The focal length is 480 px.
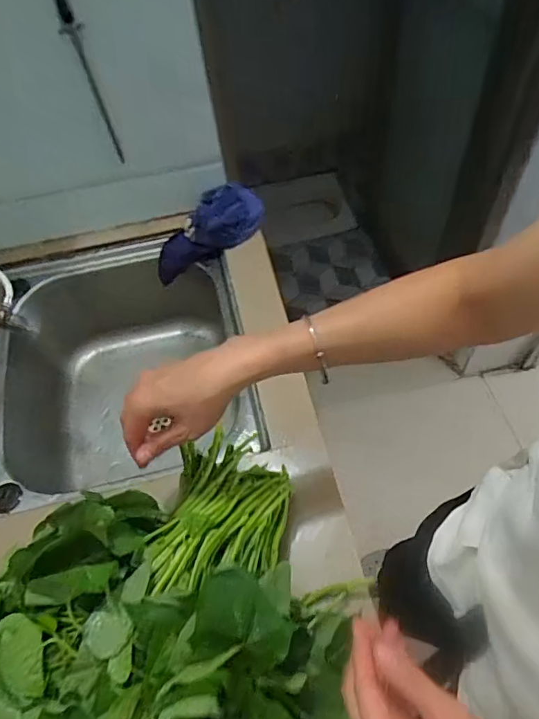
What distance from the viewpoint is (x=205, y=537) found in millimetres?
444

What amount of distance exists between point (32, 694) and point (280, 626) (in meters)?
0.194

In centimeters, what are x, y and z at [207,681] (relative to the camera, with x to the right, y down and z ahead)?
(-4.4, 22.5, 31.8)

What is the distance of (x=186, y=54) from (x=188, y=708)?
760mm

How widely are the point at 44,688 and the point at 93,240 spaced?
0.664 m

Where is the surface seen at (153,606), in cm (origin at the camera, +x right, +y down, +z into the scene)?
(-9.2, 19.7, 37.1)

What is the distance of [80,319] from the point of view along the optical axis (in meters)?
0.879

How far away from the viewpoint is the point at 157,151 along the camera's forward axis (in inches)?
30.13

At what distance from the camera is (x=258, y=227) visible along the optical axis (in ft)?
2.610

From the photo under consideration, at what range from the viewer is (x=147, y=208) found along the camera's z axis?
83.6cm

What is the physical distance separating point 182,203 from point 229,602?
658 mm

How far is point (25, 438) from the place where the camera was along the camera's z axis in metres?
0.901

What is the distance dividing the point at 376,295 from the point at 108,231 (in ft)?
1.895

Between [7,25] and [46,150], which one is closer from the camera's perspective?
[7,25]

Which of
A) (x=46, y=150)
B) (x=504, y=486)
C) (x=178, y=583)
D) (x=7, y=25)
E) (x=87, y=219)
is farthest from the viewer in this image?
(x=87, y=219)

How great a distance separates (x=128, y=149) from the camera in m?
0.747

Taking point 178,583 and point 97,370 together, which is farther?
point 97,370

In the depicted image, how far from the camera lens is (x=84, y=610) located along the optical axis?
1.305 ft

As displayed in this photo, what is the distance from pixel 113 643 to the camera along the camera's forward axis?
36.9cm

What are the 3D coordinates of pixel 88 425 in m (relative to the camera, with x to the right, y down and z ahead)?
(-0.319, 0.123, 0.876)

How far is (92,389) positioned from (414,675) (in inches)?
30.05

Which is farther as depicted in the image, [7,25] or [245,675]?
[7,25]

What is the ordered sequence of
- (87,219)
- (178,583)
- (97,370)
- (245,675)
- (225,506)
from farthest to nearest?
(97,370)
(87,219)
(225,506)
(178,583)
(245,675)
